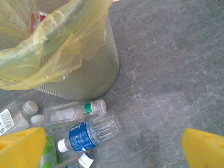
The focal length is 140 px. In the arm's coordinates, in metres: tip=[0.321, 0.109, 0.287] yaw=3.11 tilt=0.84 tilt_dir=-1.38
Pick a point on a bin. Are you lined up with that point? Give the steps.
Bin: pixel (80, 74)
Where the gripper would land, going straight down: (140, 134)
Error right in the image ≈ -0.078 m
Error up in the image ≈ 0.091 m
Image right, in the arm's axes = (cos(yaw), sin(yaw)) = (cos(3.11), sin(3.11)) = (-1.000, 0.032)
Image up, in the arm's axes = (-sin(yaw), cos(yaw)) = (-0.032, -1.000)
Move = error right · image right + error up · image up = -0.078 · (-1.000, 0.032) + 0.091 · (-0.032, -1.000) = (0.075, -0.093) m
Goal = tip + move = (0.321, 0.109) + (0.075, -0.093) = (0.396, 0.016) m
Length of the move = √(0.075² + (-0.093)²) = 0.119 m
Lined up (within 0.02 m)? 0.119 ≥ 0.02, so no
